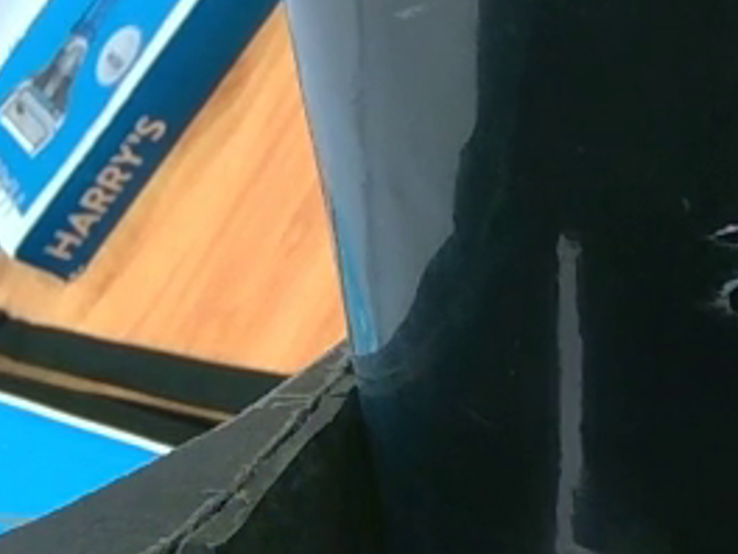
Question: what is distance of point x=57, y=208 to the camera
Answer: about 0.566 m

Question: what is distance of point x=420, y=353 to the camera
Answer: about 0.103 m

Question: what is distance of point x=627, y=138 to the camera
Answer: about 0.081 m

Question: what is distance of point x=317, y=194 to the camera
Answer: about 0.505 m

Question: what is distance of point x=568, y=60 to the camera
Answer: about 0.079 m

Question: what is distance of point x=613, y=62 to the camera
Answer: about 0.078 m

